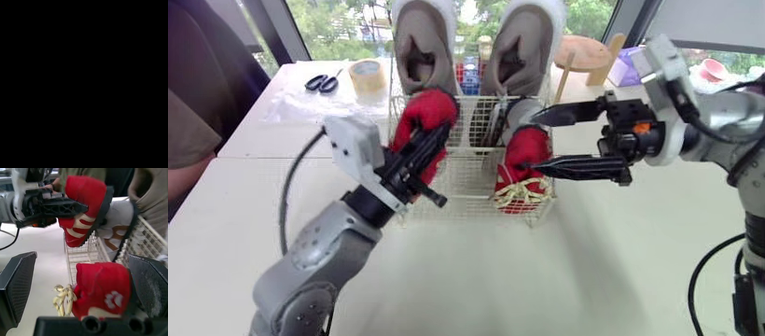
Q: From the camera's point of view, is pixel (94,211) or the standing red shoe at (101,287) farther away?
A: pixel (94,211)
Q: How far away does pixel (113,281) sit from the point where this was shot? Round it. Write numbers in words.
A: sixteen centimetres
Q: Going by depth from the camera, is pixel (9,254) the nearer one relative to pixel (74,233)? Answer yes or no.
A: no
Q: From this vantage point, how far off is pixel (71,289)? Round it. Write numbers in words.
A: seventeen centimetres
Q: How far is pixel (154,201) from where the picture was taken? Round it. Write numbers in words.
A: twenty-two centimetres
Q: What's the depth to pixel (56,193)? Round it. Write numbers in words.
A: twenty-two centimetres
